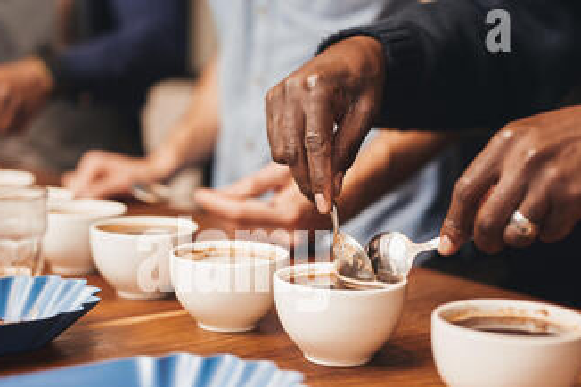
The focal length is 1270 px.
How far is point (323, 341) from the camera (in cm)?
83.3
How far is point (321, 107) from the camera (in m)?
0.949
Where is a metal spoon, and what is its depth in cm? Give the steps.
Pixel: (350, 257)
Endpoints: (332, 209), (362, 286)
Span in pixels = √((362 - 332)² + (286 - 209)²) = 83 px
True span ≈ 5.9 cm
Distance from the camera = focal length · true span / span in pixels = 1270 · 5.9 / 83 = 90.3 cm
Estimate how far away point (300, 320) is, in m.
0.837
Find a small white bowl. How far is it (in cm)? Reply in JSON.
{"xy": [508, 359], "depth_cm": 73.1}
